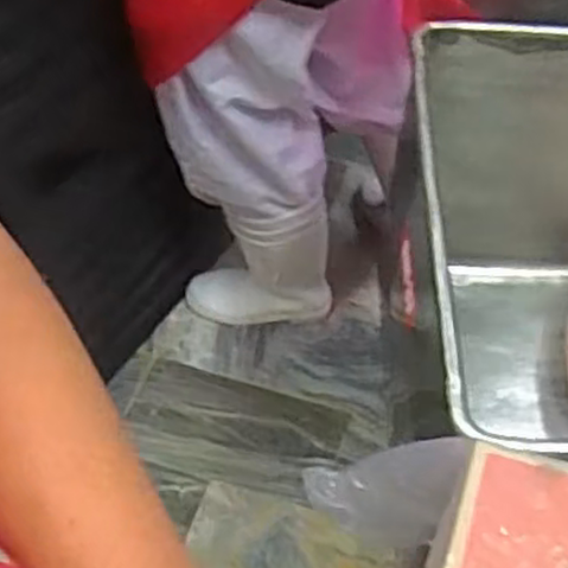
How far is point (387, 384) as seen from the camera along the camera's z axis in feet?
5.377

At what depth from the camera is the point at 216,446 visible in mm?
1587

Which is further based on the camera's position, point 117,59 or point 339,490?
point 117,59

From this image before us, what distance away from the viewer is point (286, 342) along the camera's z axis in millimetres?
1699

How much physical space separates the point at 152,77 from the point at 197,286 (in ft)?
1.971

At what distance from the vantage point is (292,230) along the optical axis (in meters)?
1.454

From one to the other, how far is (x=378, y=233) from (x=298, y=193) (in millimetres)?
280

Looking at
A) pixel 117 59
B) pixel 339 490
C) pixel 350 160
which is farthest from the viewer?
pixel 350 160

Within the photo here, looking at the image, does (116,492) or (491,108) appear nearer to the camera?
(116,492)

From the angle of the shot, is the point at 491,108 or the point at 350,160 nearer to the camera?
the point at 491,108

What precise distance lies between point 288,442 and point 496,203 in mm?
556

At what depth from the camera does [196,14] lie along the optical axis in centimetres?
108.7

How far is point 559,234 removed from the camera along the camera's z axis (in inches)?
57.94

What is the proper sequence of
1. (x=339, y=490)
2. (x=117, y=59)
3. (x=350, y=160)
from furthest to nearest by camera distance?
(x=350, y=160) → (x=117, y=59) → (x=339, y=490)

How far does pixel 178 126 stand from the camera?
1.259 meters

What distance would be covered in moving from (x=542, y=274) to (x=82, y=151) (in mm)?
790

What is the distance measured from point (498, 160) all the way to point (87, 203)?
0.645 m

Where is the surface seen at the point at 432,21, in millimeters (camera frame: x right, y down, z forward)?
(200, -353, 1167)

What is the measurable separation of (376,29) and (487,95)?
19.0 cm

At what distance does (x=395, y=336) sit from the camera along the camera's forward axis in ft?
5.403

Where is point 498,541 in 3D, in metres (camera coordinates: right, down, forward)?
(0.166, 0.199, 0.676)

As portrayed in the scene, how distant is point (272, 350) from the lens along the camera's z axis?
1.687 meters

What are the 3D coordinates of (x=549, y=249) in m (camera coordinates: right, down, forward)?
(0.461, -0.060, 1.497)
